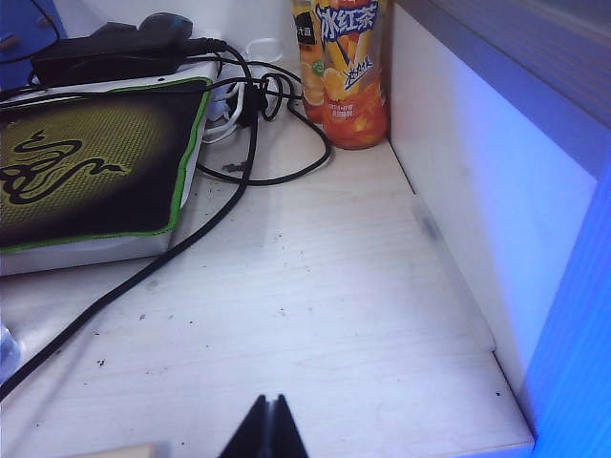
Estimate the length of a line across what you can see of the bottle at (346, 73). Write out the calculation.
Actual size ≈ 5.2 cm
Opposite edges: (324, 74), (380, 73)
Size in pixels = √((380 − 324)² + (74 − 73)²) = 56 px
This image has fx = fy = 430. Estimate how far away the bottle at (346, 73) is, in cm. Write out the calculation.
Distance = focal length × actual size ÷ size in pixels = 430 × 5.2 ÷ 56 = 39.9 cm
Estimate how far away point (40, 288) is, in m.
0.321
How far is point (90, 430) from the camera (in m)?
0.232
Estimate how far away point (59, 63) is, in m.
0.479
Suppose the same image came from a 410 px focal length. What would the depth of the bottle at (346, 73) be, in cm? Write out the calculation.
Distance = focal length × actual size ÷ size in pixels = 410 × 5.2 ÷ 56 = 38.1 cm
